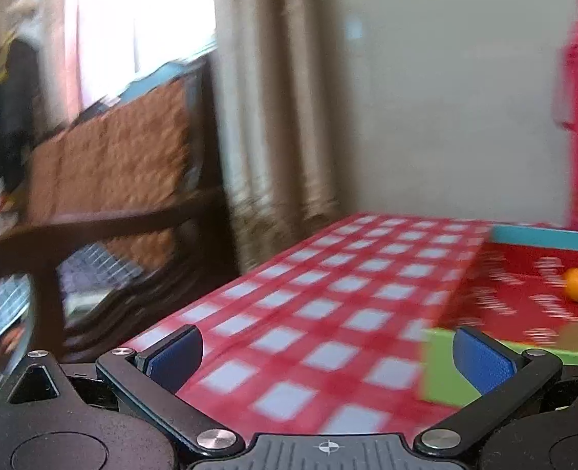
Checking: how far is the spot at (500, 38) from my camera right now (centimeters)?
51.7 cm.
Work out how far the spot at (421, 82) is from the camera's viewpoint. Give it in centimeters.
63.2 cm.
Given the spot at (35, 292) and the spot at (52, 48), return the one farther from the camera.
The spot at (52, 48).
